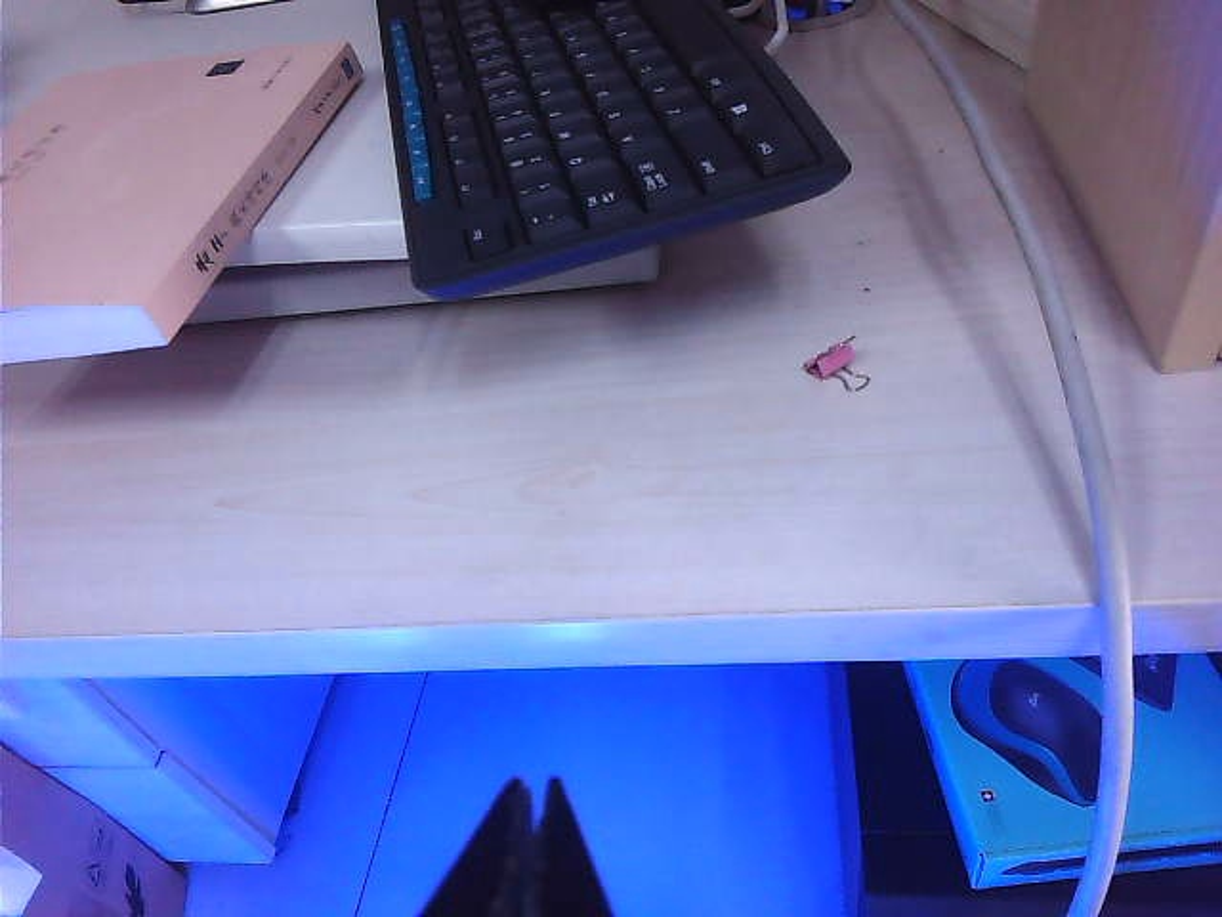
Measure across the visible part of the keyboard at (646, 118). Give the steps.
Physical size ≈ 15.1 cm
Endpoints: (396, 152), (803, 98)
Size in pixels = sqrt((803 - 396)^2 + (152 - 98)^2) = 411 px
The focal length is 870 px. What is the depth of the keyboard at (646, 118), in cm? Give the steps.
Distance from the camera = focal length * physical size / size in pixels = 870 * 15.1 / 411 = 32.0 cm
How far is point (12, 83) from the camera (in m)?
0.545
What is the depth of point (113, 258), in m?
0.304
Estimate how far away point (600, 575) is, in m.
0.268
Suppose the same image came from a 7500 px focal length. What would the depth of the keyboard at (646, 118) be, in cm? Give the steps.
Distance from the camera = focal length * physical size / size in pixels = 7500 * 15.1 / 411 = 275.5 cm
